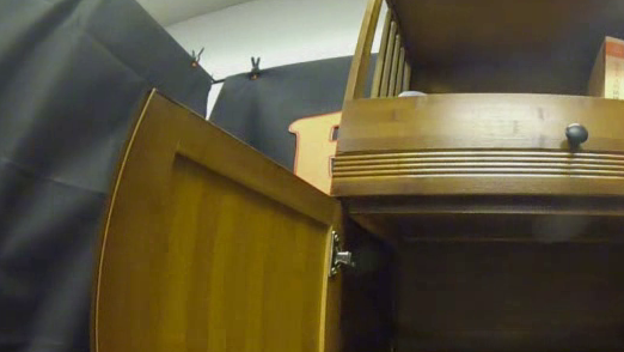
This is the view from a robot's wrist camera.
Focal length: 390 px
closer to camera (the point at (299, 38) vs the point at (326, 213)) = the point at (326, 213)
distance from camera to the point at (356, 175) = 44.6 centimetres
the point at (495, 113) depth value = 41.8 centimetres
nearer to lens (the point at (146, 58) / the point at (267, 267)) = the point at (267, 267)
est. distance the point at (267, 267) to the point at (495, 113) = 32.7 centimetres
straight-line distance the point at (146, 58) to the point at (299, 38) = 122.9 centimetres
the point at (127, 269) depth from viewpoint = 18.5 centimetres
